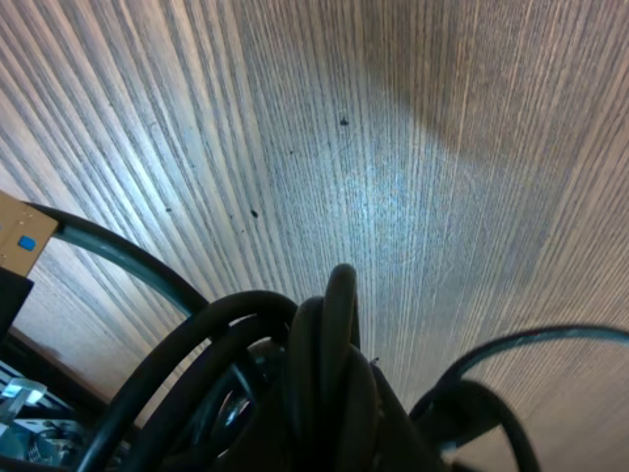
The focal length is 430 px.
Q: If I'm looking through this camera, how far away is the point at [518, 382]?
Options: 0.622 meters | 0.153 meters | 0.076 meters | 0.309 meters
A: 0.309 meters
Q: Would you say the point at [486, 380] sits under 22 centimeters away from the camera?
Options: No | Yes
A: No
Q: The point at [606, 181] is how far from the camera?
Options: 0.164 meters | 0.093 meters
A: 0.164 meters
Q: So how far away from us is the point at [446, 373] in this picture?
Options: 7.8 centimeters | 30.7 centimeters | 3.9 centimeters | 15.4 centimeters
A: 30.7 centimeters
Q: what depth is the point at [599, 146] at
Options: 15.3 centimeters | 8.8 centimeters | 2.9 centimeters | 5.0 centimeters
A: 15.3 centimeters
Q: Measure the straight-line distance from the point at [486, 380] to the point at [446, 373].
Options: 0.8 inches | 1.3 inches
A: 1.3 inches
